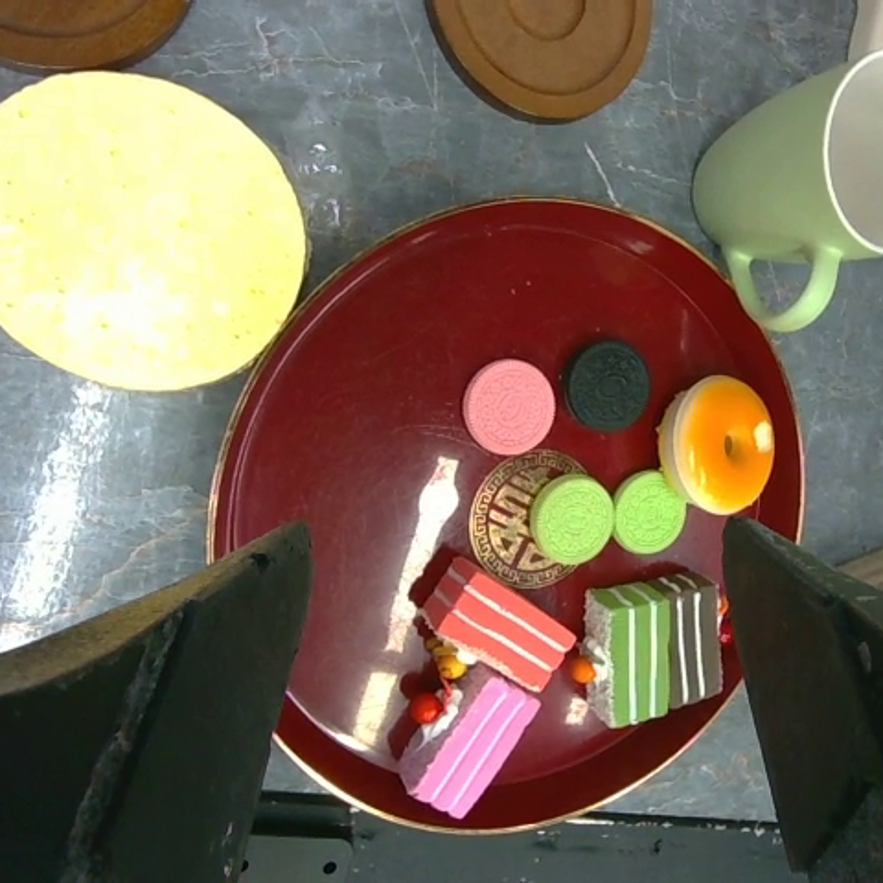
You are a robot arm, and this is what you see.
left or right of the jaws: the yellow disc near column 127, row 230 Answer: left
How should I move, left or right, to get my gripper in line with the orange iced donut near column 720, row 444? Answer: right
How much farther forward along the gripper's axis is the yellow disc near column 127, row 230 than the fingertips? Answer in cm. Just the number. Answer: 13.0
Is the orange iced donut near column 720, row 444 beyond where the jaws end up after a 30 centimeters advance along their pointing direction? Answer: No
